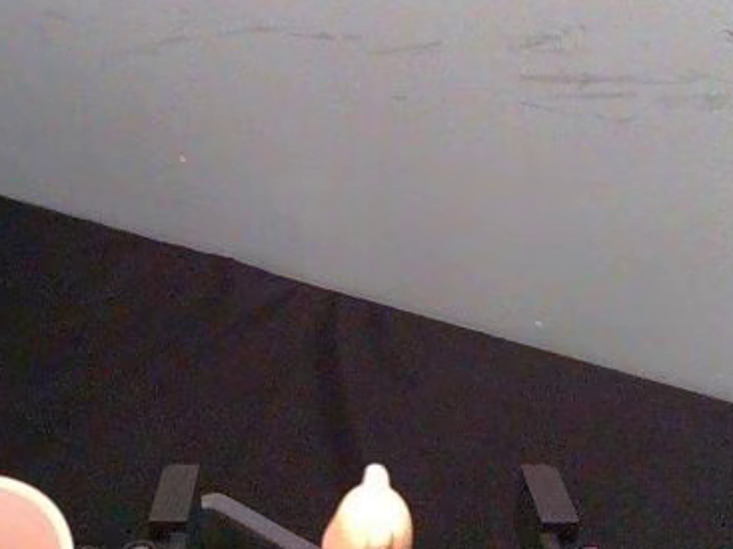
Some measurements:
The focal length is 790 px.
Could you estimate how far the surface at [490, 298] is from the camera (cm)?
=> 48 centimeters
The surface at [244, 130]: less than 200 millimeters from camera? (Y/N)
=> N
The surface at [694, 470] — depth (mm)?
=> 368 millimeters
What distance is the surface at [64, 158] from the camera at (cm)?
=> 69 centimeters
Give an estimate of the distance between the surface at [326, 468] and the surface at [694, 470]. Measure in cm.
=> 17 centimeters
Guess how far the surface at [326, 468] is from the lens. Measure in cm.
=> 39 centimeters
